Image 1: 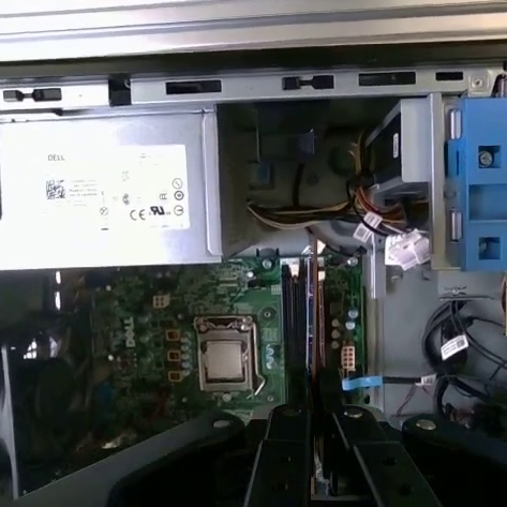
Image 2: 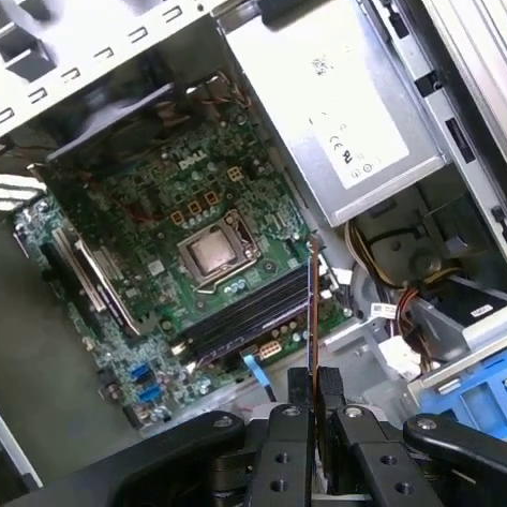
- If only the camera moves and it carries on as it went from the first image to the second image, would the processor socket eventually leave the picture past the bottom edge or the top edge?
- The top edge
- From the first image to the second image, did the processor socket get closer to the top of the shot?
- Yes
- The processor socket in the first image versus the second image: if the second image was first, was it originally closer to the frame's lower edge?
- No
